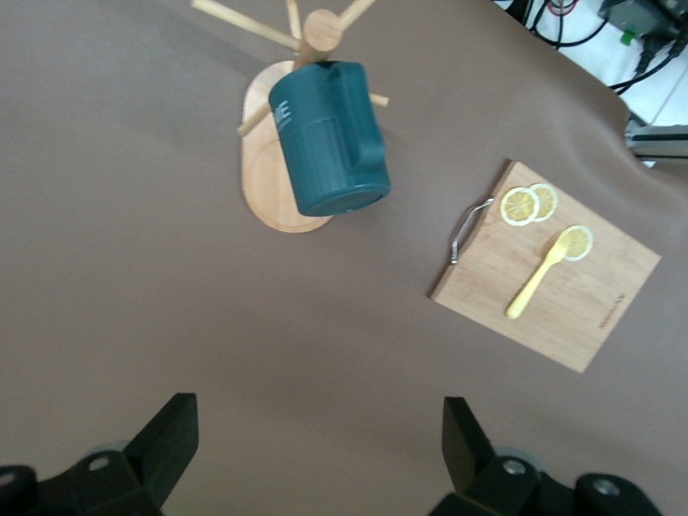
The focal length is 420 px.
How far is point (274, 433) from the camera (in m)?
0.662
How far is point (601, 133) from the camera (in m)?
0.616
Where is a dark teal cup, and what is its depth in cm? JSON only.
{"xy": [330, 139], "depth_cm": 29.2}
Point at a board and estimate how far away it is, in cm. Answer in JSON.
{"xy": [584, 296], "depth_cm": 68.6}
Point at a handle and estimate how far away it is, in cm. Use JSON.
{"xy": [521, 300], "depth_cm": 65.8}
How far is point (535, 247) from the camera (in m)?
0.643
